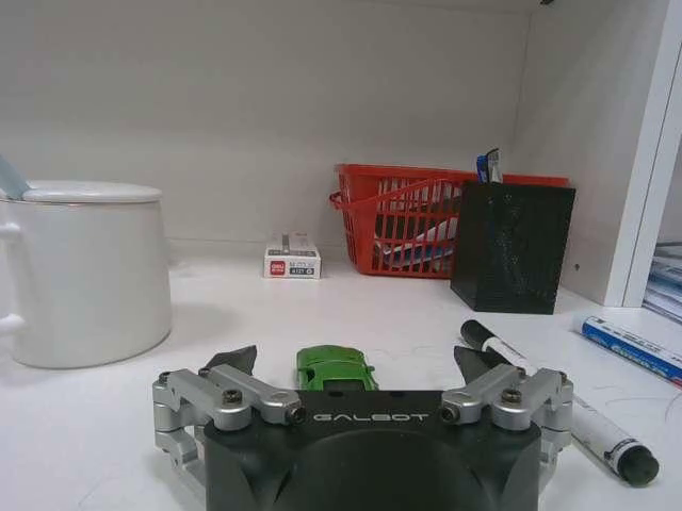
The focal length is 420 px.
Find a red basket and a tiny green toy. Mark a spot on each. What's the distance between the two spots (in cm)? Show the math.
Red basket: pixel (417, 229), depth ~ 43.4 cm
Tiny green toy: pixel (336, 367), depth ~ 20.3 cm
Offset across the image ~ 11.9 cm
Depth offset = 43.4 - 20.3 = 23.1 cm
Straight-line distance = sqrt(offset across the image**2 + depth offset**2) = sqrt(11.9**2 + 23.1**2) = 26.0 cm
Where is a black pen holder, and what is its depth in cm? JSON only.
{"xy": [512, 248], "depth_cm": 34.7}
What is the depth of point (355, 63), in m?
0.543
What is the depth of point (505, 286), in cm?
35.4
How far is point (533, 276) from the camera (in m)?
0.352
